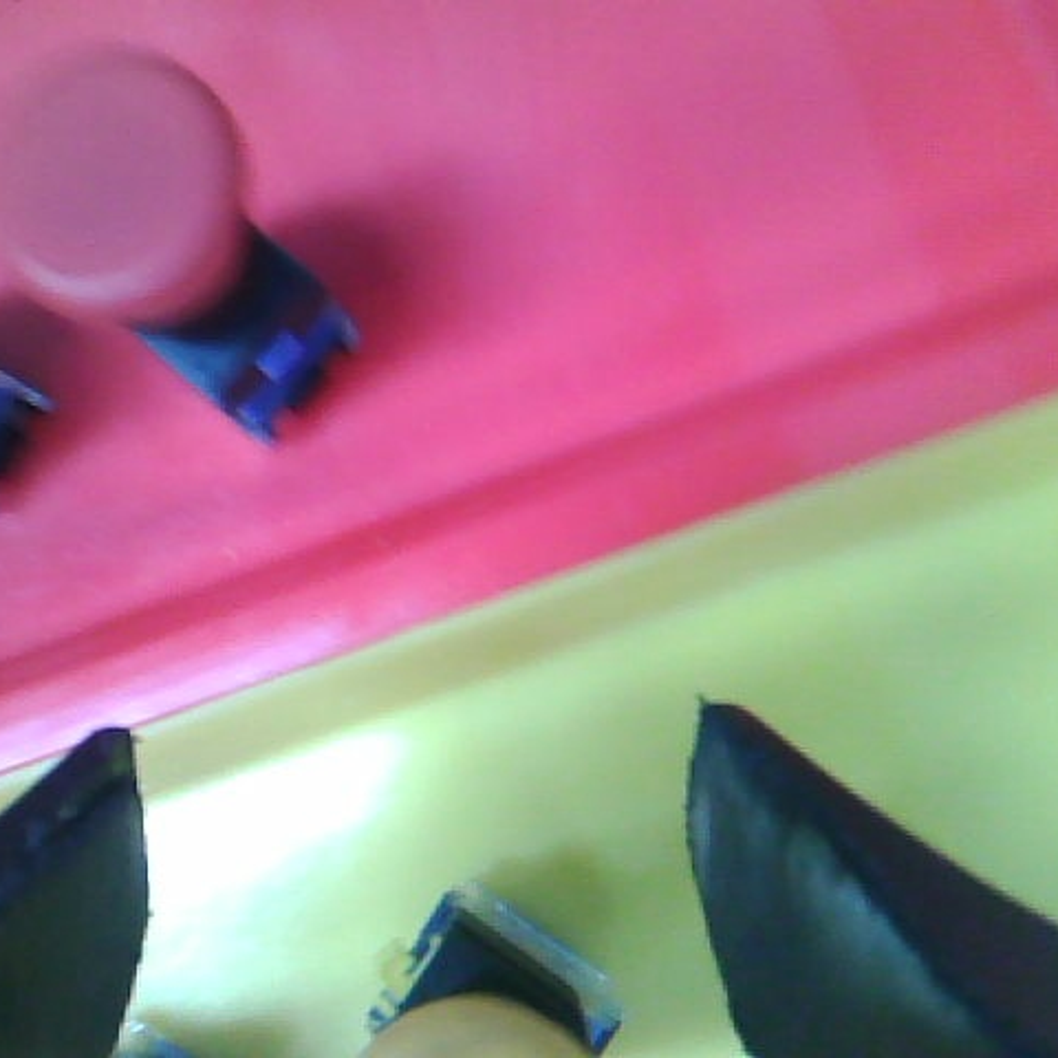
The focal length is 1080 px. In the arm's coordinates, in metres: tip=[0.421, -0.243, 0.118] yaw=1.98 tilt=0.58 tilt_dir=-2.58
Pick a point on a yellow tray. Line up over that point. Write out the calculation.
Yellow tray: at (909, 611)
Going straight down, the gripper lands at: (480, 770)
Error right in the image ~ 0.082 m
Error up in the image ~ 0.028 m
Image right, in the arm's axes = (cos(yaw), sin(yaw)) = (cos(1.98), sin(1.98)) = (-0.398, 0.917)
Image up, in the arm's axes = (-sin(yaw), cos(yaw)) = (-0.917, -0.398)
Move = error right * image right + error up * image up = 0.082 * (-0.398, 0.917) + 0.028 * (-0.917, -0.398) = (-0.058, 0.064) m
Goal = tip + move = (0.421, -0.243) + (-0.058, 0.064) = (0.363, -0.179) m
Distance to move = sqrt((-0.058)**2 + 0.064**2) = 0.086 m
Lined up before the move (within 0.02 m)? 0.086 >= 0.02, so no
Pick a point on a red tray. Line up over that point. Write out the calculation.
Red tray: at (668, 263)
Going straight down, the gripper lands at: (480, 770)
Error right in the image ~ 0.042 m
Error up in the image ~ 0.099 m
Image right, in the arm's axes = (cos(yaw), sin(yaw)) = (cos(1.98), sin(1.98)) = (-0.398, 0.917)
Image up, in the arm's axes = (-sin(yaw), cos(yaw)) = (-0.917, -0.398)
Move = error right * image right + error up * image up = 0.042 * (-0.398, 0.917) + 0.099 * (-0.917, -0.398) = (-0.107, -0.001) m
Goal = tip + move = (0.421, -0.243) + (-0.107, -0.001) = (0.314, -0.244) m
Distance to move = sqrt((-0.107)**2 + (-0.001)**2) = 0.107 m
Lined up before the move (within 0.02 m)? 0.107 >= 0.02, so no
